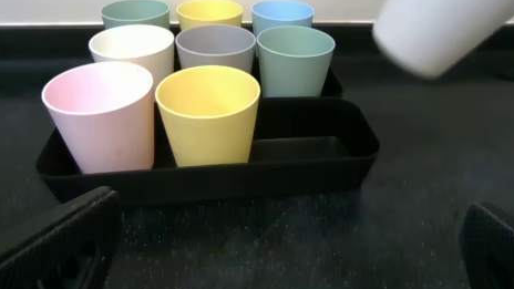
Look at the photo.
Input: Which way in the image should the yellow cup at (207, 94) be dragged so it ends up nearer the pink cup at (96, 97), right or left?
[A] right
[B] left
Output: B
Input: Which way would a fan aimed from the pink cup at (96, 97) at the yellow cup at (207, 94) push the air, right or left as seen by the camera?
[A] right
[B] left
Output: A
